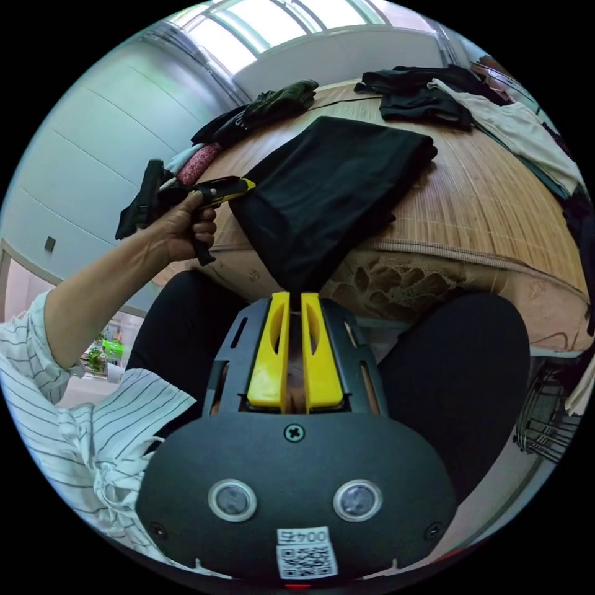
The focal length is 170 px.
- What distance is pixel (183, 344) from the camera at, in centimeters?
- It's 26.4 cm away.
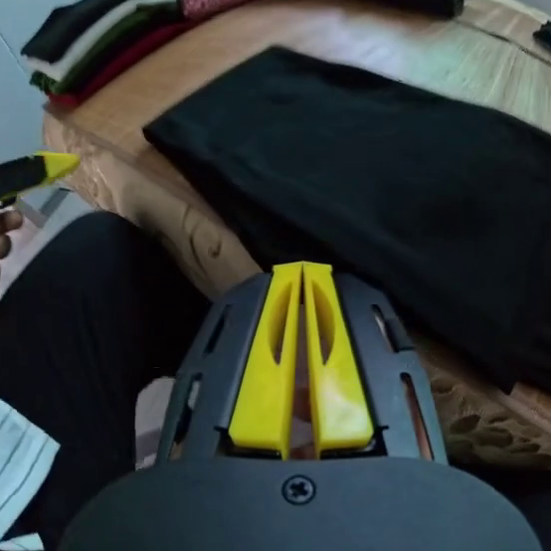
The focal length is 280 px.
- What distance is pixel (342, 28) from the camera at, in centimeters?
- It's 38.0 cm away.
